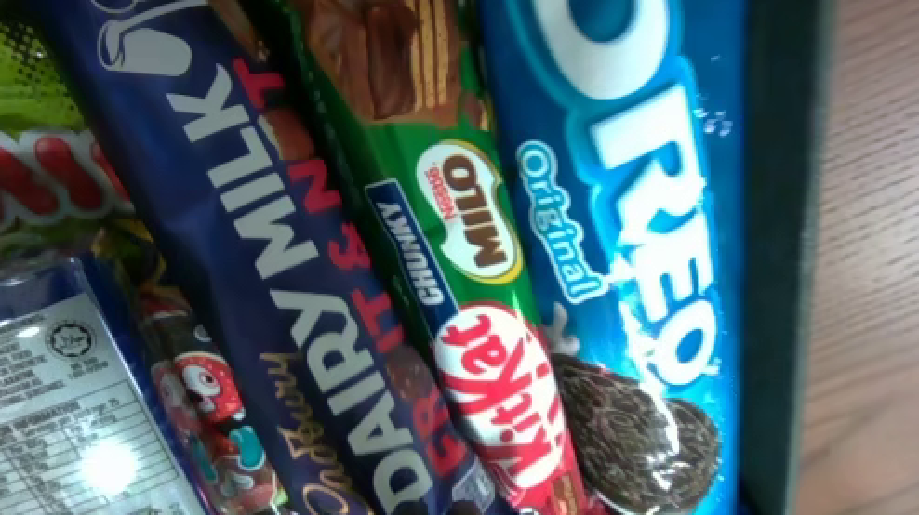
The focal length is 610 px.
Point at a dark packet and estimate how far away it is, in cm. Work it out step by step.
Pixel: (207, 142)
Endpoints: (186, 294), (342, 210)
Apparent size = sqrt((342 - 186)^2 + (294 - 210)^2) = 177 px
Physical size: about 2.8 cm
Depth = focal length * physical size / apparent size = 610 * 2.8 / 177 = 9.6 cm
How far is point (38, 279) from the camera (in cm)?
8.7
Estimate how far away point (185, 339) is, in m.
0.11
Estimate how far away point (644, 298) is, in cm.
11.3
